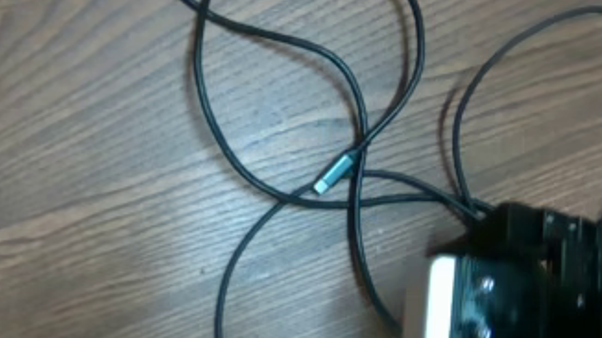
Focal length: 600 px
The spot at (364, 194) vs the spot at (523, 320): how much deeper into the scene is the first? Use cm.
12.4 cm
In the actual world, the spot at (364, 194) is how far from the spot at (344, 233)? Use cm.
2.8 cm
Depth to the spot at (39, 303), please. Use cm.
32.9 cm
Check whether the distance from the camera to the spot at (427, 154) is below 93 cm. Return a boolean.
True
What's the distance from my viewpoint to the spot at (170, 106)? Use cm.
36.0 cm
How far does the camera sit from the spot at (180, 104)? Use cm.
36.1 cm
How far is the spot at (39, 303) to the spot at (170, 106)? Use cm.
13.8 cm
